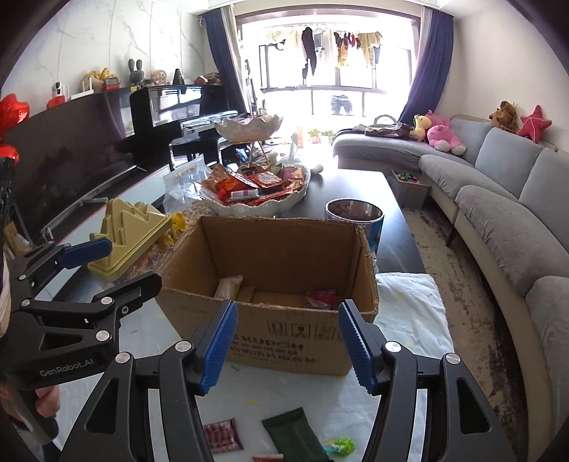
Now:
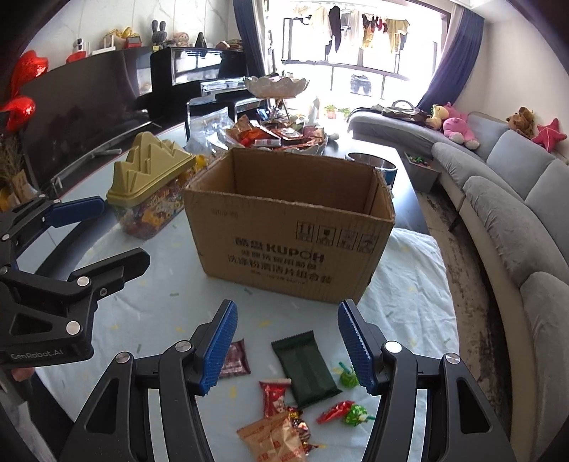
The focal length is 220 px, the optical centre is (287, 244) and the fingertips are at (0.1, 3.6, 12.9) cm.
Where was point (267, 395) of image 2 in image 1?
out of view
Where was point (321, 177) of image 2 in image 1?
[299, 243]
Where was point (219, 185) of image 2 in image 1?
[192, 262]
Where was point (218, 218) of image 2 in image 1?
[188, 312]
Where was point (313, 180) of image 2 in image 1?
[291, 246]
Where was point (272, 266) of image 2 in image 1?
[253, 351]
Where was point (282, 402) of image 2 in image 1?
out of view
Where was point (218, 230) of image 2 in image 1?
[191, 321]
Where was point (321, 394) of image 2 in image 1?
out of view
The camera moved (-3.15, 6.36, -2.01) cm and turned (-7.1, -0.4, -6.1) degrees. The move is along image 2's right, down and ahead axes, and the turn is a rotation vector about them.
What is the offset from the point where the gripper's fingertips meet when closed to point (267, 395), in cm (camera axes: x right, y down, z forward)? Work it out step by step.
Same point in image 1: out of view, so can't triangulate
Depth by eye ≈ 18.7 cm
Right of the camera ≈ -2.0 cm
Down from the camera ≈ 15.6 cm
From the fingertips = (right, down, depth) - fingertips = (-2.0, 15.6, 18.7) - (0.1, 3.6, 12.9) = (-2.1, 12.0, 5.8) cm
Would closing now pinch that exact spot? no
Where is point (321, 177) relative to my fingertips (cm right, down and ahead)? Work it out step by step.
Same point in image 1: (299, 243)
Lens distortion: too large to triangulate
Depth by eye ≈ 32.2 cm
Right of the camera ≈ 5.1 cm
Down from the camera ≈ -10.4 cm
From the fingertips = (right, down, depth) - fingertips = (5.1, -10.4, 32.2) - (0.1, 3.6, 12.9) = (5.0, -14.0, 19.3) cm
Would closing now pinch that exact spot? no
